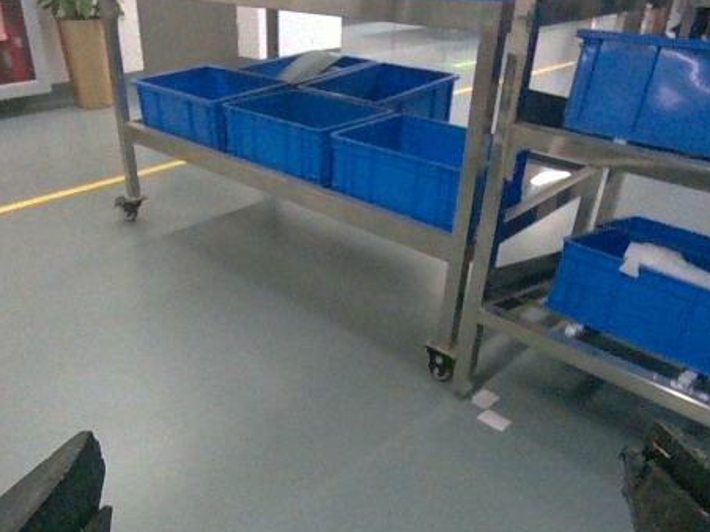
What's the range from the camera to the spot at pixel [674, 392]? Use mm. It's 1219 mm away.
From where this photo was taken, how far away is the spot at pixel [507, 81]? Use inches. About 48.8 in.
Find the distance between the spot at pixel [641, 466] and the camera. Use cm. The camera is 11.0 cm from the spot at pixel [641, 466].
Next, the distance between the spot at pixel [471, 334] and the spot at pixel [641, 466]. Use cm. Estimated: 140.5 cm.
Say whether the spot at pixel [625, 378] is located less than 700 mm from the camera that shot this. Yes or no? No.
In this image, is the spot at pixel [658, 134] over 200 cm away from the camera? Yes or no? No.
